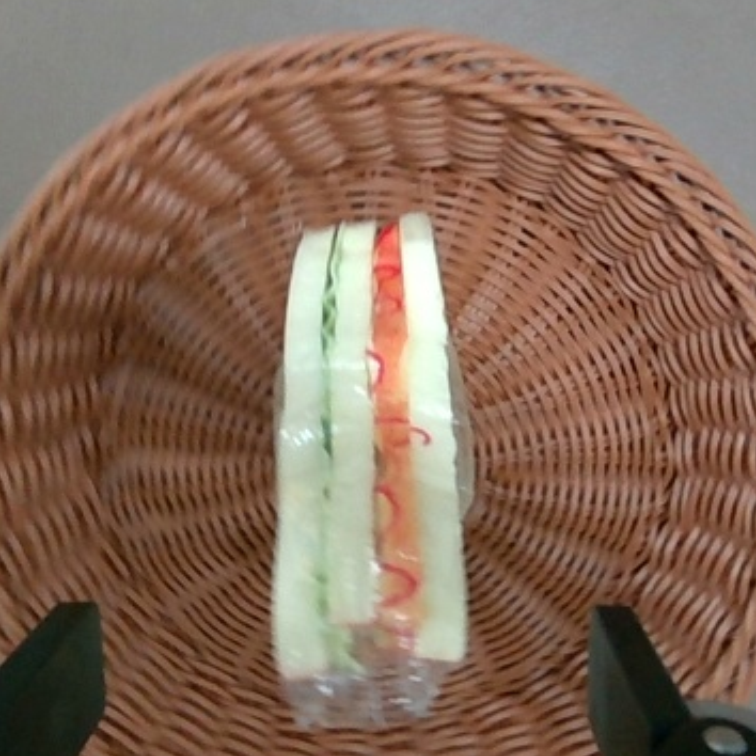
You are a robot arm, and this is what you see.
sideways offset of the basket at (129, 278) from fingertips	9.1 cm to the left
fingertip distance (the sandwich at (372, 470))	6.5 cm
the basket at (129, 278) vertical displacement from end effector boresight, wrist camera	5.5 cm up
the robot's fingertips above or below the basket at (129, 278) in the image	below
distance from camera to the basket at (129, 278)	30.2 cm
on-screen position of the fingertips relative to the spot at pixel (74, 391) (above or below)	below
